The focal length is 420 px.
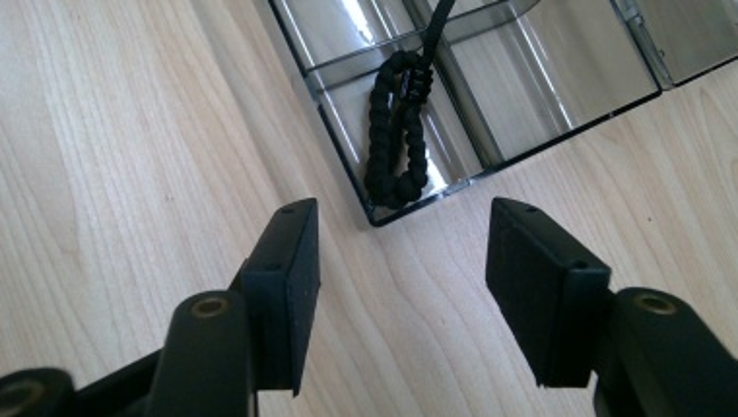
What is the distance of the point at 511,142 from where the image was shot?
0.193 metres

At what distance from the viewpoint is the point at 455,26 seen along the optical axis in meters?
0.177

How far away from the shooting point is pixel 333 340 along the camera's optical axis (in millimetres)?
169

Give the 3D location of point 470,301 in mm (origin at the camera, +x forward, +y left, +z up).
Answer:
(183, -44, -40)

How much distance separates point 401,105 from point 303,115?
0.134 feet

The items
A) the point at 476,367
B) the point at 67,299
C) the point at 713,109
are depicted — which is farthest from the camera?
the point at 713,109

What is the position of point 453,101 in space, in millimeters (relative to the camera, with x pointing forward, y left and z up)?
(188, -38, 48)

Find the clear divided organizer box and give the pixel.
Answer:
(579,86)

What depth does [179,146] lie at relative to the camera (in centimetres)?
16.5

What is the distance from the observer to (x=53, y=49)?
0.160 m

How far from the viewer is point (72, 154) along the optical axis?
158mm

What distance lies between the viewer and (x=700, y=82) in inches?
8.68

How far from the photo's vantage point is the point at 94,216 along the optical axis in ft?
0.515

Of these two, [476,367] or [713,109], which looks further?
[713,109]

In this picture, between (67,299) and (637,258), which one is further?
(637,258)

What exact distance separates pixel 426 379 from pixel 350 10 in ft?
0.530

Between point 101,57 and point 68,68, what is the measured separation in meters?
0.013
